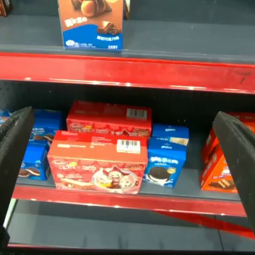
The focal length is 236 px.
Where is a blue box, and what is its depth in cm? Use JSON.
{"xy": [90, 25], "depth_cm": 31.8}
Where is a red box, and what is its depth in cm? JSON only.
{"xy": [99, 166], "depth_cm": 55.8}
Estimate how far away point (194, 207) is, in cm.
65.7
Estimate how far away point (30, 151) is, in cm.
62.9
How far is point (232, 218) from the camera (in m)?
0.967
